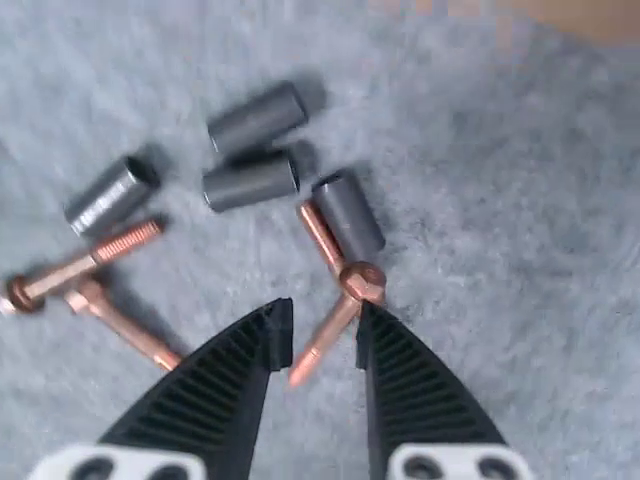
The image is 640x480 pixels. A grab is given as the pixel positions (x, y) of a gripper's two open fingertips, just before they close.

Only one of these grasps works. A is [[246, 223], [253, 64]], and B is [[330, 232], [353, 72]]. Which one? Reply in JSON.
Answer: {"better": "A", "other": "misses"}

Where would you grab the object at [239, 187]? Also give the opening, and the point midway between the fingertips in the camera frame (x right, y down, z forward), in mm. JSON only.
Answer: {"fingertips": [[232, 249], [291, 32]], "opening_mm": 88, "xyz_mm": [-27, -36, 177]}

